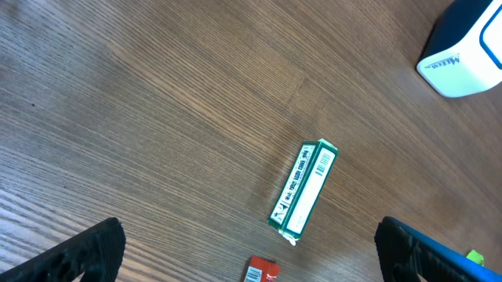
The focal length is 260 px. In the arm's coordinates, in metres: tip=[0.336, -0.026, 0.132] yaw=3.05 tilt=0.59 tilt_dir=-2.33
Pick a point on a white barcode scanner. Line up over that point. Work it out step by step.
White barcode scanner: pixel (459, 66)
Spot straight below the gripper: (188, 178)
Gap right in the picture ≈ 0.316 m
Gap up in the picture ≈ 0.127 m
Picture right, in the arm's axes = (cos(yaw), sin(yaw)) = (cos(3.05), sin(3.05)) = (-0.996, 0.091)
Picture up, in the arm's axes = (-sin(yaw), cos(yaw)) = (-0.091, -0.996)
Move = gap right × picture right + gap up × picture up = 0.316 × (-0.996, 0.091) + 0.127 × (-0.091, -0.996) = (-0.326, -0.098) m
New position = tip + move = (0.336, -0.026) + (-0.326, -0.098) = (0.010, -0.124) m
Length of the move = √((-0.326)² + (-0.098)²) = 0.340 m
Lined up before moving (within 0.02 m)? 0.340 ≥ 0.02, so no
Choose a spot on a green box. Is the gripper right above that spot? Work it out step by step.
Green box: pixel (292, 211)
Spot straight below the gripper: (188, 178)
Gap right in the picture ≈ 0.089 m
Gap up in the picture ≈ -0.032 m
Picture right, in the arm's axes = (cos(yaw), sin(yaw)) = (cos(3.05), sin(3.05)) = (-0.996, 0.091)
Picture up, in the arm's axes = (-sin(yaw), cos(yaw)) = (-0.091, -0.996)
Move = gap right × picture right + gap up × picture up = 0.089 × (-0.996, 0.091) + (-0.032) × (-0.091, -0.996) = (-0.086, 0.040) m
New position = tip + move = (0.336, -0.026) + (-0.086, 0.040) = (0.250, 0.014) m
Length of the move = √((-0.086)² + 0.040²) = 0.095 m
Lined up (within 0.02 m)? 0.095 ≥ 0.02, so no
